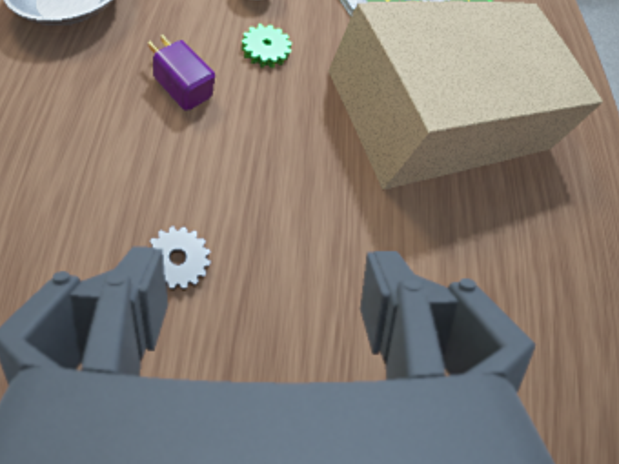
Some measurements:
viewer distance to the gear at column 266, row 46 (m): 0.406
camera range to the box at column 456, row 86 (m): 0.338
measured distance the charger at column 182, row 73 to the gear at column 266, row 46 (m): 0.093
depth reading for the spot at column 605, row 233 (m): 0.442
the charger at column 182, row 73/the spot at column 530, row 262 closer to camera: charger at column 182, row 73
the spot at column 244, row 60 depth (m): 0.408
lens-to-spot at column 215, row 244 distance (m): 0.339
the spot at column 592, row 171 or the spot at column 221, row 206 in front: spot at column 221, row 206
